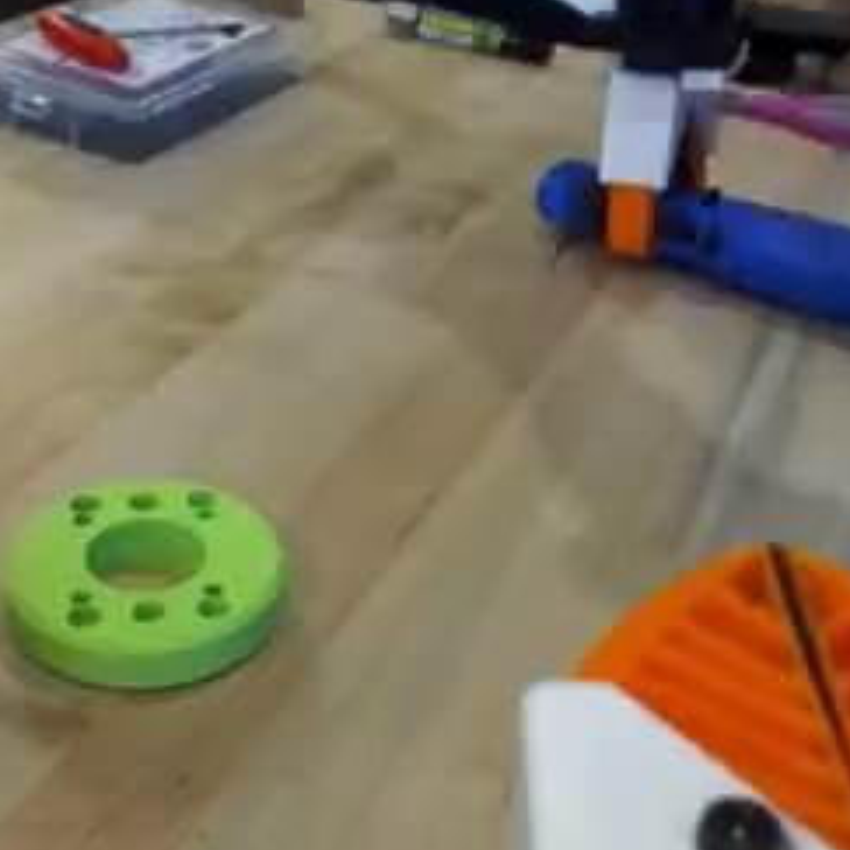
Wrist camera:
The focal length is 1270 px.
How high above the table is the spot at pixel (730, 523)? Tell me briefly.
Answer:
It's 0 mm up.
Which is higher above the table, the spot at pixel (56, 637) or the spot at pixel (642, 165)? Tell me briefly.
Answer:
It's the spot at pixel (642, 165).
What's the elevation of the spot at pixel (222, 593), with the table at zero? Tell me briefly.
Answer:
Its height is 18 mm.
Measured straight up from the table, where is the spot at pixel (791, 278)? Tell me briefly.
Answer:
It's 22 mm up.
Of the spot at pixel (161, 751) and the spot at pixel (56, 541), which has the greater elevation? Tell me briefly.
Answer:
The spot at pixel (56, 541) is higher.
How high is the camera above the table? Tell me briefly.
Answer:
The camera is at 280 mm.
